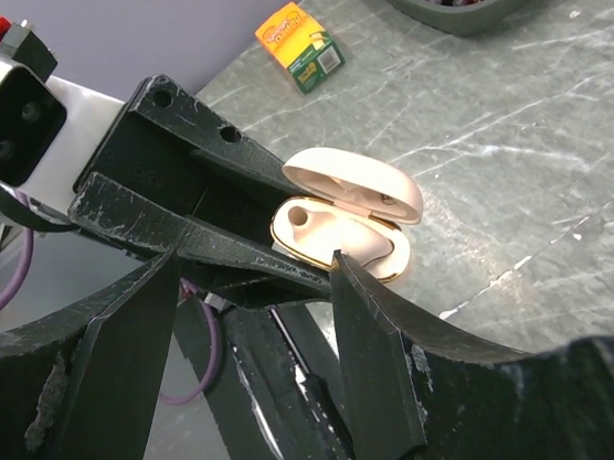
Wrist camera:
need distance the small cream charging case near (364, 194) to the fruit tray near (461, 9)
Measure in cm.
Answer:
42.0
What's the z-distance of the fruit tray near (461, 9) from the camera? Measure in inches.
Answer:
18.6
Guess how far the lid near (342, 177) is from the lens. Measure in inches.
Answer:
5.8
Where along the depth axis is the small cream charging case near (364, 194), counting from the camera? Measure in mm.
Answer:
156
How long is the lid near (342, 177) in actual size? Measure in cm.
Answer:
4.9
